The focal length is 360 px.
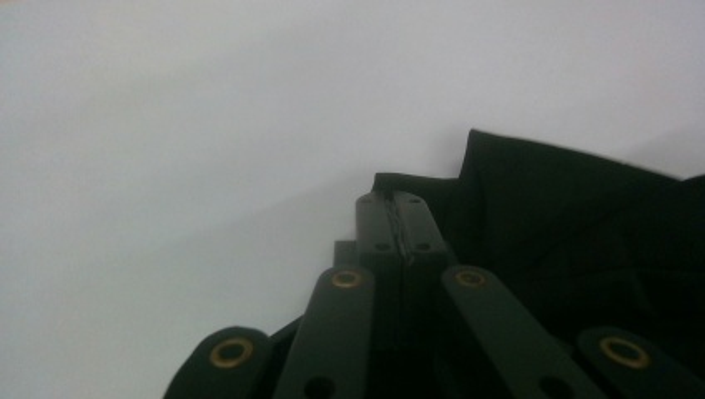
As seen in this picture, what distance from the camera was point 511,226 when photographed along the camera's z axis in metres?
0.13

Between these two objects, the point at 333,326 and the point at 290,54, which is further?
the point at 290,54

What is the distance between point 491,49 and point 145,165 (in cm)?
14.0

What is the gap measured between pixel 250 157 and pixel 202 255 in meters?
0.04

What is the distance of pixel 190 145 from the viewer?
0.12m

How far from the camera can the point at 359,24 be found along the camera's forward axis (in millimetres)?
149

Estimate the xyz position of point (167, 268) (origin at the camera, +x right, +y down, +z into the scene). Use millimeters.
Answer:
(-56, 21, 108)

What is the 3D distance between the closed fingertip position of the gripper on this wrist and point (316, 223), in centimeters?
2.2

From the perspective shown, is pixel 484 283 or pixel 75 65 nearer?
pixel 484 283

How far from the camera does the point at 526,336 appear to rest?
56mm

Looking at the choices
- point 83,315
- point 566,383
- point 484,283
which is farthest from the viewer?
point 83,315

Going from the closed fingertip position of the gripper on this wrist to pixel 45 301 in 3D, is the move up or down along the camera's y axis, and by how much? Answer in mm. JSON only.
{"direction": "down", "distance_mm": 22}

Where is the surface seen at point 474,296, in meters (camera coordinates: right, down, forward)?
(0.023, 0.018, 0.068)

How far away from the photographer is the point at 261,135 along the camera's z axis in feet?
0.42

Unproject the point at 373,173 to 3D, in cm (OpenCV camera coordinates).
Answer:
(0.7, -0.9, 12.6)

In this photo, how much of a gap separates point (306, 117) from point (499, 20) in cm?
9.7

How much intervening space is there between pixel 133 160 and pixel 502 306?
0.388ft

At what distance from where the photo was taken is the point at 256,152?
12.4cm

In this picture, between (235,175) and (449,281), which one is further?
(235,175)

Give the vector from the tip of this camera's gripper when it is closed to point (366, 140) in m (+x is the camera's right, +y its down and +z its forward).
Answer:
(-0.005, -0.029, 0.016)

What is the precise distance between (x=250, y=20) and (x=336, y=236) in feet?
0.32

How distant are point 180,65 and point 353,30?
0.226 feet

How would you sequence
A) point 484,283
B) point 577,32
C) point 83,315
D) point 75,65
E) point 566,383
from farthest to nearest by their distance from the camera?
point 577,32
point 75,65
point 83,315
point 484,283
point 566,383

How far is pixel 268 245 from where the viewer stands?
0.11 m

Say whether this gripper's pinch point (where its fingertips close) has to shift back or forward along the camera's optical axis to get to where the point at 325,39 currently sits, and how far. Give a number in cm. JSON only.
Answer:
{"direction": "forward", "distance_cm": 3.1}

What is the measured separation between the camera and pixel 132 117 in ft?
0.41

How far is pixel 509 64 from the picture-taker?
14.8cm
